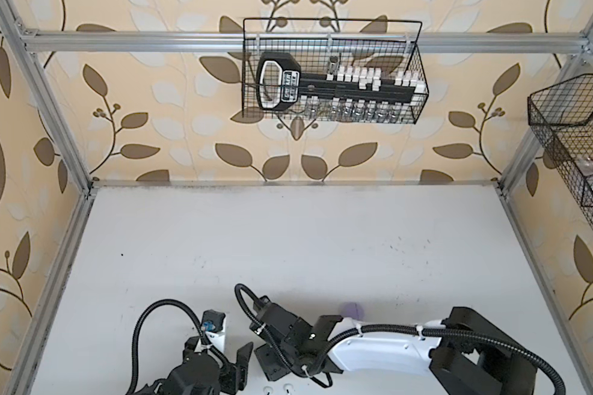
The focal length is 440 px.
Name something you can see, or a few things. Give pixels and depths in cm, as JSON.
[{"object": "black tool rack with handle", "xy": [281, 83], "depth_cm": 84.7}]
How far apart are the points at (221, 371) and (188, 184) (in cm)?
63.8
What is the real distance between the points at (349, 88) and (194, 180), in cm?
57.2
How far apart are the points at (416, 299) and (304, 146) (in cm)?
47.7
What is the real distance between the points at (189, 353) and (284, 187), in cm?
68.5
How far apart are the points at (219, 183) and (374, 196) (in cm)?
43.0
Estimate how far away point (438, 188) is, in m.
1.227
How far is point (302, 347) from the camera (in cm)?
68.1
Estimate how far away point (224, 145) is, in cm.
117.2
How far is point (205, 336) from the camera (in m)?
0.692
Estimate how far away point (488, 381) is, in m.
0.484
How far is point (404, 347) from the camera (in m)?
0.542
